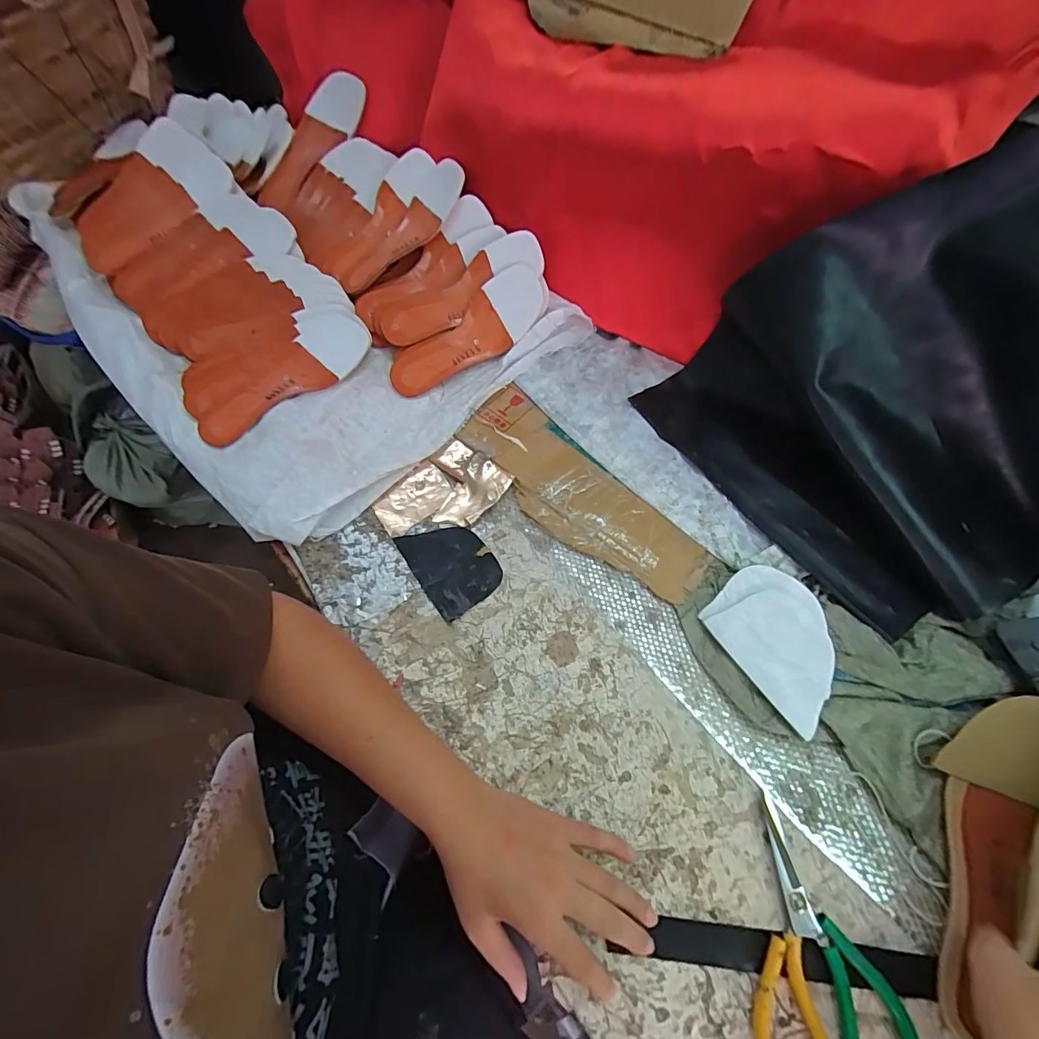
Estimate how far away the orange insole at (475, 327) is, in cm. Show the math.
Edges: (399, 394), (543, 280)
True span ≈ 24.0 cm
Span in the image = √((543 - 399)² + (394 - 280)²) = 184 px
Focal length ≈ 470 px
Depth = focal length × true span / span in the image = 470 × 24.0 / 184 = 61.3 cm
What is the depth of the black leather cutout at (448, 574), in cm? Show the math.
Edges: (401, 536), (459, 618)
True span ≈ 10.7 cm
Span in the image = √((459 - 401)² + (618 - 536)²) = 100 px
Depth = focal length × true span / span in the image = 470 × 10.7 / 100 = 50.3 cm
